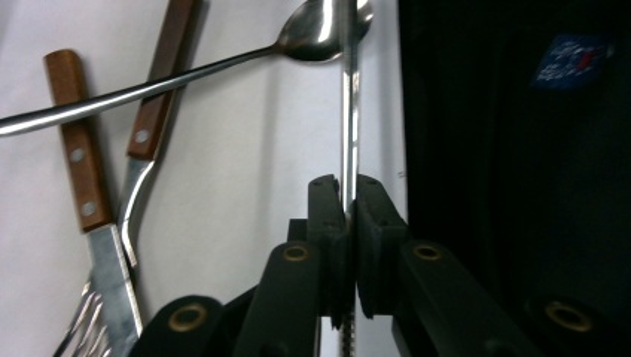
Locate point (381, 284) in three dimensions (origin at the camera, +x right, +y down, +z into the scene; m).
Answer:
(0.016, 0.026, 0.078)

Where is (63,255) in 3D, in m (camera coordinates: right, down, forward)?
(-0.120, 0.037, 0.153)

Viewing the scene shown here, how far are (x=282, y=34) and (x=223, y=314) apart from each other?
14.9 cm

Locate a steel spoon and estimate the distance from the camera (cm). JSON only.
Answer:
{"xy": [313, 34], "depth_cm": 16.3}

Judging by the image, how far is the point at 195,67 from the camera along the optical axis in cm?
17.2

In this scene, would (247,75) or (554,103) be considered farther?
(554,103)

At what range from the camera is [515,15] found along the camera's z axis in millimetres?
237

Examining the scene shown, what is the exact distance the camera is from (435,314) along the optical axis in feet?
0.18

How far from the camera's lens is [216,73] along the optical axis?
6.74 inches

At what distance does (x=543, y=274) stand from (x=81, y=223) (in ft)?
0.77

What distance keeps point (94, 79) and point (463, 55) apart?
239 mm

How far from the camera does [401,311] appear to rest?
0.243 ft

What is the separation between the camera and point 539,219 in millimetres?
178

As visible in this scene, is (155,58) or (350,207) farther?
(155,58)

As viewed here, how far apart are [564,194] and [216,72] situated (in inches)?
7.69

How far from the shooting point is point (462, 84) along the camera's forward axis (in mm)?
227

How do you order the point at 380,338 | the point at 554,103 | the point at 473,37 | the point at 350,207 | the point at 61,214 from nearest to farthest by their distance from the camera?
the point at 350,207
the point at 380,338
the point at 61,214
the point at 554,103
the point at 473,37

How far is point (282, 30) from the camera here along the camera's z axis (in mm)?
170
